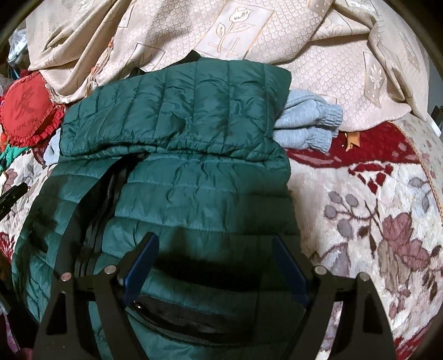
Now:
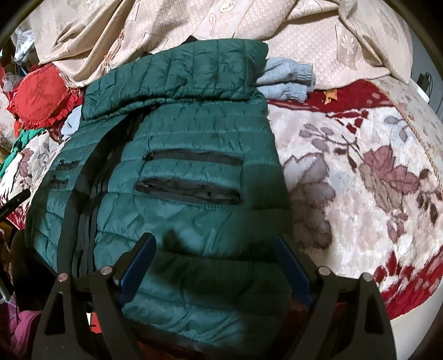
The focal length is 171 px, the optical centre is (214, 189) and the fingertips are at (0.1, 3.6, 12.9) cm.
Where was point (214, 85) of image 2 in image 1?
[223, 140]
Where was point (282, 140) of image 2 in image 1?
[305, 227]
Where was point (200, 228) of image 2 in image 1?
out of view
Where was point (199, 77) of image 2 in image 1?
[202, 122]
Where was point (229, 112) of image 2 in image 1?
[244, 188]
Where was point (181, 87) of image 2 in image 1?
[177, 135]
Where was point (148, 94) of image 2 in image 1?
[133, 142]
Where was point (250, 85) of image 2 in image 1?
[270, 138]
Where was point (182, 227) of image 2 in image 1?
out of view
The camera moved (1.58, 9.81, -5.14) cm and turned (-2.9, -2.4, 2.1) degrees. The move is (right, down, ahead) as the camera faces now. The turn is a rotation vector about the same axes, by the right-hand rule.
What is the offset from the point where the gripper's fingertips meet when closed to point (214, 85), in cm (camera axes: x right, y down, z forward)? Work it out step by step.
Same point in image 1: (223, 140)
Lens distortion: too large to triangulate
Depth ≈ 23.6 cm
Right of the camera ≈ -0.1 cm
Down from the camera ≈ -16.4 cm
From the fingertips = (right, down, depth) − fingertips = (-0.1, -16.4, 23.6) − (0.1, 3.6, 12.9) = (-0.2, -20.0, 10.7) cm
Between the fingers? no
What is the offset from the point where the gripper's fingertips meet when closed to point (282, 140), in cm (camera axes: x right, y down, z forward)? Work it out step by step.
Same point in image 1: (305, 227)
Lens distortion: too large to triangulate
Depth ≈ 21.9 cm
Right of the camera ≈ 9.5 cm
Down from the camera ≈ -6.8 cm
From the fingertips = (right, down, depth) − fingertips = (9.5, -6.8, 21.9) − (0.1, 3.6, 12.9) = (9.4, -10.4, 9.0) cm
Between the fingers? no
